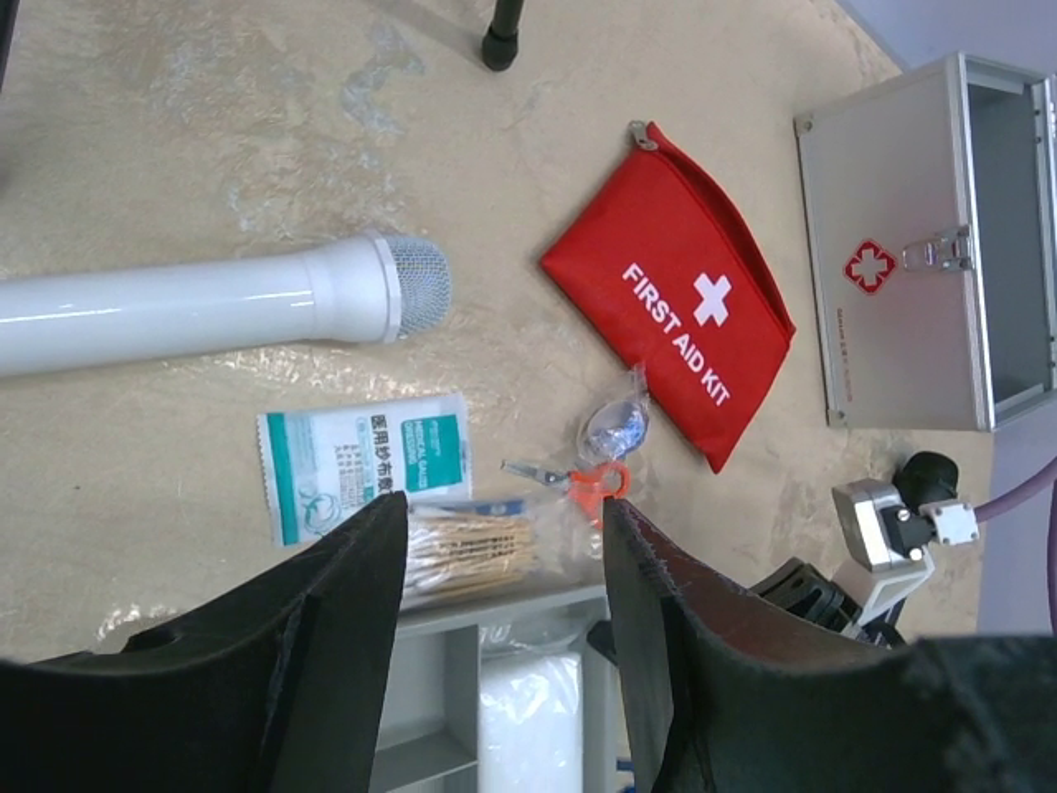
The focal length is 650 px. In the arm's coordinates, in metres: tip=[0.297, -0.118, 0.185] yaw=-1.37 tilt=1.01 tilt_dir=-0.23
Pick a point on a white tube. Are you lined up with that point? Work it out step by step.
White tube: at (215, 306)
Going straight down, the gripper lands at: (303, 467)
Error right in the picture ≈ -0.042 m
Error up in the picture ≈ 0.063 m
Picture right, in the arm's axes = (cos(yaw), sin(yaw)) = (cos(-1.37), sin(-1.37)) = (0.199, -0.980)
Picture up, in the arm's axes = (-sin(yaw), cos(yaw)) = (0.980, 0.199)
Move = error right * picture right + error up * picture up = -0.042 * (0.199, -0.980) + 0.063 * (0.980, 0.199) = (0.053, 0.054) m
Goal = tip + move = (0.297, -0.118) + (0.053, 0.054) = (0.350, -0.064) m
Length of the move = sqrt(0.053^2 + 0.054^2) = 0.076 m
Lined up (within 0.02 m)? 0.076 >= 0.02, so no
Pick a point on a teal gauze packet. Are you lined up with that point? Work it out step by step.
Teal gauze packet: at (365, 461)
Going straight down, the gripper lands at: (303, 467)
Error right in the picture ≈ 0.029 m
Error up in the picture ≈ 0.002 m
Picture right, in the arm's axes = (cos(yaw), sin(yaw)) = (cos(-1.37), sin(-1.37)) = (0.199, -0.980)
Picture up, in the arm's axes = (-sin(yaw), cos(yaw)) = (0.980, 0.199)
Move = error right * picture right + error up * picture up = 0.029 * (0.199, -0.980) + 0.002 * (0.980, 0.199) = (0.008, -0.028) m
Goal = tip + move = (0.297, -0.118) + (0.008, -0.028) = (0.305, -0.146) m
Length of the move = sqrt(0.008^2 + (-0.028)^2) = 0.029 m
Lined up (within 0.02 m)? 0.029 >= 0.02, so no
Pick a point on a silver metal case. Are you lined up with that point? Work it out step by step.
Silver metal case: at (924, 248)
Going straight down, the gripper lands at: (303, 467)
Error right in the picture ≈ 0.386 m
Error up in the picture ≈ 0.144 m
Picture right, in the arm's axes = (cos(yaw), sin(yaw)) = (cos(-1.37), sin(-1.37)) = (0.199, -0.980)
Picture up, in the arm's axes = (-sin(yaw), cos(yaw)) = (0.980, 0.199)
Move = error right * picture right + error up * picture up = 0.386 * (0.199, -0.980) + 0.144 * (0.980, 0.199) = (0.218, -0.350) m
Goal = tip + move = (0.297, -0.118) + (0.218, -0.350) = (0.515, -0.468) m
Length of the move = sqrt(0.218^2 + (-0.350)^2) = 0.412 m
Lined up (within 0.02 m)? 0.412 >= 0.02, so no
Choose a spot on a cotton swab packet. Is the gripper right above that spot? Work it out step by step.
Cotton swab packet: at (471, 552)
Going straight down, the gripper lands at: (303, 467)
Error right in the picture ≈ 0.088 m
Error up in the picture ≈ -0.047 m
Picture right, in the arm's axes = (cos(yaw), sin(yaw)) = (cos(-1.37), sin(-1.37)) = (0.199, -0.980)
Picture up, in the arm's axes = (-sin(yaw), cos(yaw)) = (0.980, 0.199)
Move = error right * picture right + error up * picture up = 0.088 * (0.199, -0.980) + (-0.047) * (0.980, 0.199) = (-0.029, -0.096) m
Goal = tip + move = (0.297, -0.118) + (-0.029, -0.096) = (0.268, -0.214) m
Length of the move = sqrt((-0.029)^2 + (-0.096)^2) = 0.100 m
Lined up (within 0.02 m)? 0.100 >= 0.02, so no
